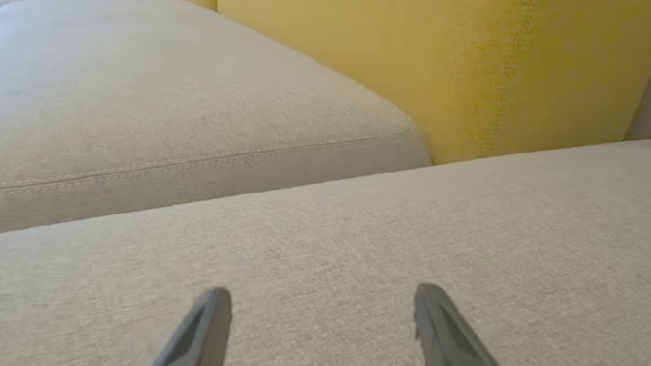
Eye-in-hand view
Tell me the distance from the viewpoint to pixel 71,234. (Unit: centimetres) 26.5 centimeters.
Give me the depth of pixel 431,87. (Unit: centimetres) 65.8 centimeters.
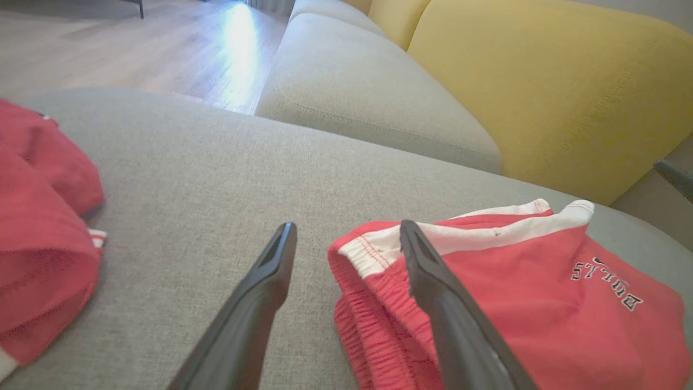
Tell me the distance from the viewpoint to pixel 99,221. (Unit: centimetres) 15.6 centimeters.
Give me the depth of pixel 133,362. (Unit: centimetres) 11.3 centimeters.
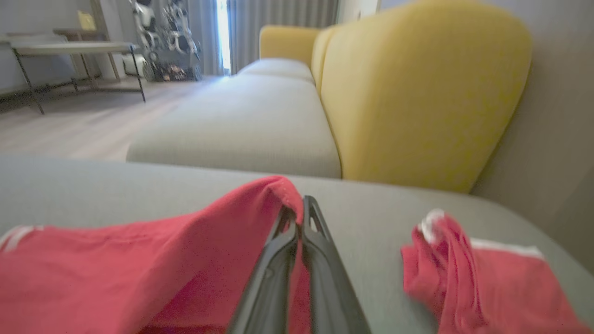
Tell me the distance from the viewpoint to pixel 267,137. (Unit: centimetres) 60.6 centimeters.
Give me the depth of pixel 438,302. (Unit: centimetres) 18.1 centimeters.
